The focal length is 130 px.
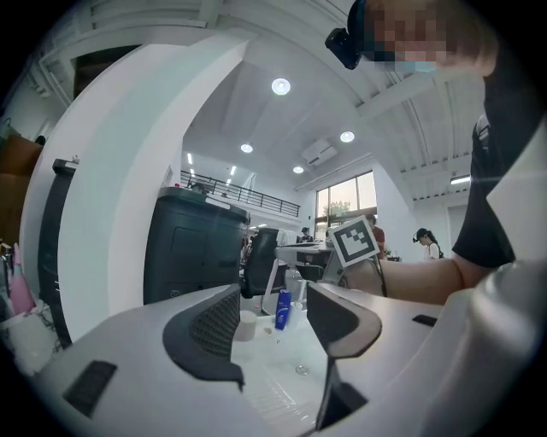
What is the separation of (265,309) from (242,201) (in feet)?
17.192

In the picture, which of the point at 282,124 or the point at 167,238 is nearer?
the point at 167,238

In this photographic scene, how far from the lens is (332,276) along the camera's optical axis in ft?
0.632

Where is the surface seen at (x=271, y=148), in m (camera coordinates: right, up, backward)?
(-0.118, 3.171, -5.393)

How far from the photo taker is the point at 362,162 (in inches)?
175.55

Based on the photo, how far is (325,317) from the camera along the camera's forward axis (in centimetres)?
7.9

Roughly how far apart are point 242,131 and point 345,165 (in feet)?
14.994

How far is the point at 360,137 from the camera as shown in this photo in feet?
4.741

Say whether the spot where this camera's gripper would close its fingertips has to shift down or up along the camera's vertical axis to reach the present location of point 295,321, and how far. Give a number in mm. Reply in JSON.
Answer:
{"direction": "down", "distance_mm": 409}

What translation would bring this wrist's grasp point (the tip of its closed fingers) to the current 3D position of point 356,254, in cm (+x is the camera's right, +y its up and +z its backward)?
(12.0, -0.3, -6.6)

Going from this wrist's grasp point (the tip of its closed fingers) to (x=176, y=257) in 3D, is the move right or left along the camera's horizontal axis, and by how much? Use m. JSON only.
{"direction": "left", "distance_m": 0.441}

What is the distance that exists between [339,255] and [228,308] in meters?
0.171

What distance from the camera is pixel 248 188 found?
21.125 feet

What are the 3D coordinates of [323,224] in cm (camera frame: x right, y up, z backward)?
(245.6, -29.0, -616.2)

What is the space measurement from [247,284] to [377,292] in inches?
38.88

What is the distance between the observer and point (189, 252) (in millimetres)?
524

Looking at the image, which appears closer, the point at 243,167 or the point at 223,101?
the point at 223,101

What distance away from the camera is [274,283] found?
108.9 centimetres

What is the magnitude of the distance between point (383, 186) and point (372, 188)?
592 mm

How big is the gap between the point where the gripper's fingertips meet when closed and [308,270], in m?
0.168

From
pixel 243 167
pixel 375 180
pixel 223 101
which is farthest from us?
pixel 243 167

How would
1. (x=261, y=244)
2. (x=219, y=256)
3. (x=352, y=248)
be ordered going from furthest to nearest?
(x=261, y=244), (x=219, y=256), (x=352, y=248)

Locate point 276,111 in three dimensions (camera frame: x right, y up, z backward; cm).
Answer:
(8.9, 379.6, -380.3)

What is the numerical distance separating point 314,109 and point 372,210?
4.170 metres

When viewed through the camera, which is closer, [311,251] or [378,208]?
[311,251]

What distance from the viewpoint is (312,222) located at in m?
6.677

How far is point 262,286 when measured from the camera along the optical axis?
102.2 centimetres
